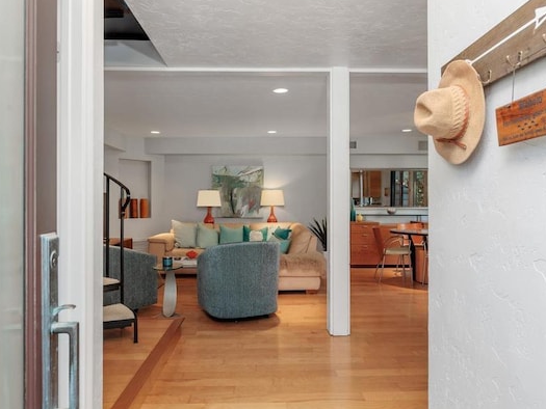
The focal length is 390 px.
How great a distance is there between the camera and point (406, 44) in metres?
2.94

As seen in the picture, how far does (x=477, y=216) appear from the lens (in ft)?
3.78

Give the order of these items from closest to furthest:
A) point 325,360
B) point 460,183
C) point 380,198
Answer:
point 460,183 → point 325,360 → point 380,198

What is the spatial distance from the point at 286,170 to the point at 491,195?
6579 mm

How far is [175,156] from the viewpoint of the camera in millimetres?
7587

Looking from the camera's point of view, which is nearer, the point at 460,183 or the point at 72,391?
the point at 72,391

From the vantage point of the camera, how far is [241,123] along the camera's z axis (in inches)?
234

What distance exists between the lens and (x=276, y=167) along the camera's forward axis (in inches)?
300

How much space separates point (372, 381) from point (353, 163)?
17.8ft

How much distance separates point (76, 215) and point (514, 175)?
154 centimetres

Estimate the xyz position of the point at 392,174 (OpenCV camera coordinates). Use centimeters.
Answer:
(236, -59, 773)

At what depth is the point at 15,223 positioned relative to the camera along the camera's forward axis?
682mm

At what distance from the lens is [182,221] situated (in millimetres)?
7586

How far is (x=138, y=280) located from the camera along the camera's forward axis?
407cm

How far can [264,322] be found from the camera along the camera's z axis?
4031 mm

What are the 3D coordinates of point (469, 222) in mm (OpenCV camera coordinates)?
(600, 55, 1199)

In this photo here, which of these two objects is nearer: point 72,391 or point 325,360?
point 72,391

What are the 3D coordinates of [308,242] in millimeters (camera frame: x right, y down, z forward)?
(536, 578, 5946)

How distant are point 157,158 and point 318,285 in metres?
4.06

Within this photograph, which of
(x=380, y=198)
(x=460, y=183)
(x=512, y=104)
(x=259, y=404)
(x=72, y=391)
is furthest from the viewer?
(x=380, y=198)

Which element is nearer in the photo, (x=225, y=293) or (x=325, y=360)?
(x=325, y=360)

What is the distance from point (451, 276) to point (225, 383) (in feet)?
6.19

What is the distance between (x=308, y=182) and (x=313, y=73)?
13.9 feet
